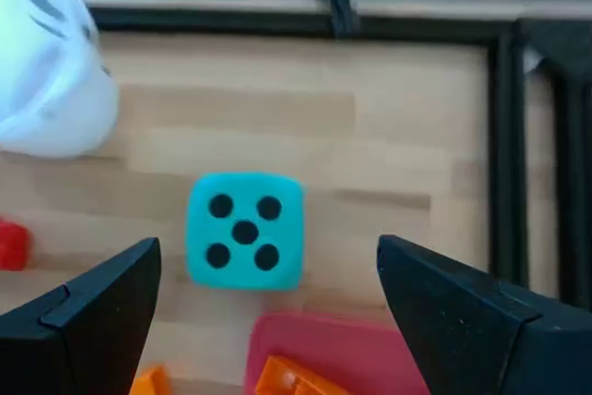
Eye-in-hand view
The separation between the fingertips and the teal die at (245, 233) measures 13.1 centimeters.
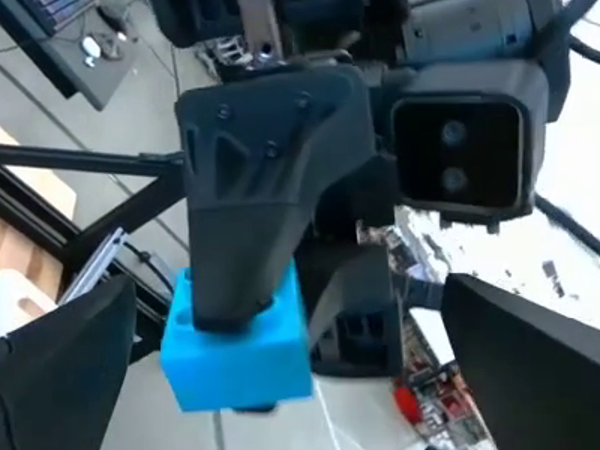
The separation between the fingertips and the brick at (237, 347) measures 1.7 centimeters.
